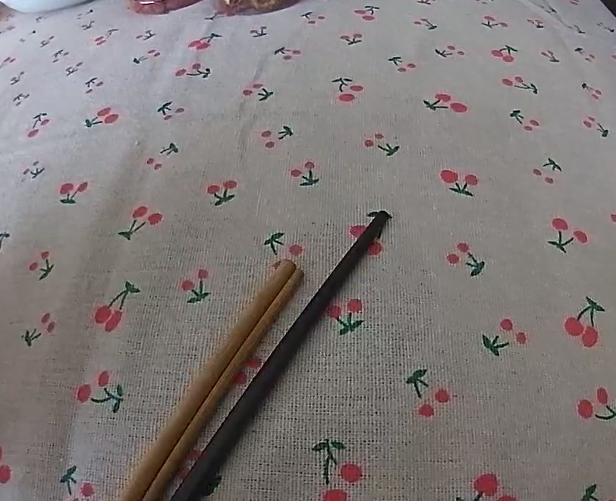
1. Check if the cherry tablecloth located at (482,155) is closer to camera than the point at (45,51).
Yes
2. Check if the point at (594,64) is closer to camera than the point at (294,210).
No
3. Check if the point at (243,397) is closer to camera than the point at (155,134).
Yes
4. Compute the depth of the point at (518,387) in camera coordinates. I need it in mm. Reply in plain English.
The z-distance from the camera to the point at (518,387) is 118 mm.
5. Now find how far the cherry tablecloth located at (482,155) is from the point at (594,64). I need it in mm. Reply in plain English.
A string stretched from the point at (594,64) to the cherry tablecloth located at (482,155) would measure 126 mm.
